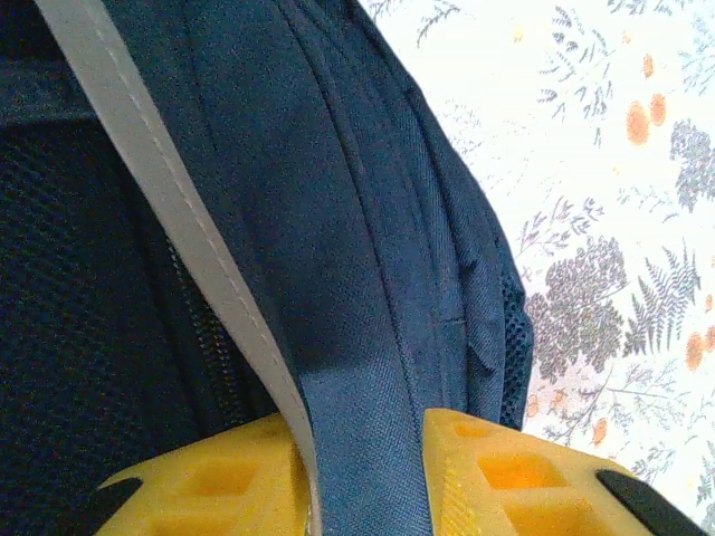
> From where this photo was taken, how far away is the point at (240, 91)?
92mm.
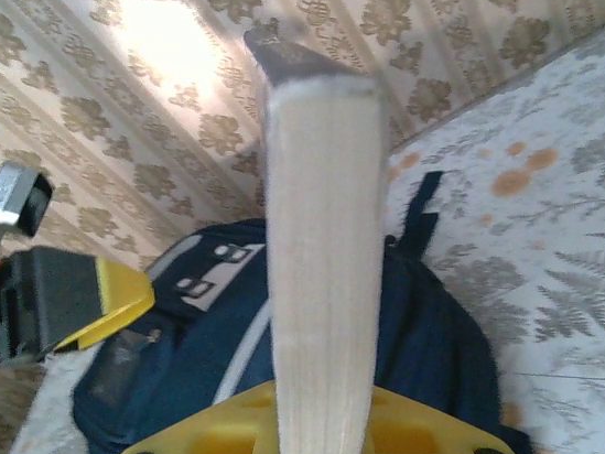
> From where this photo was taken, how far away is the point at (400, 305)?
319mm.
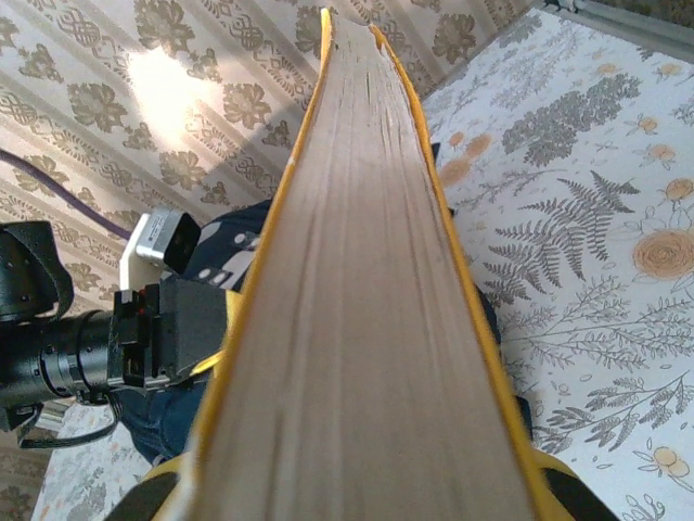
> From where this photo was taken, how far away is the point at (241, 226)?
541mm.
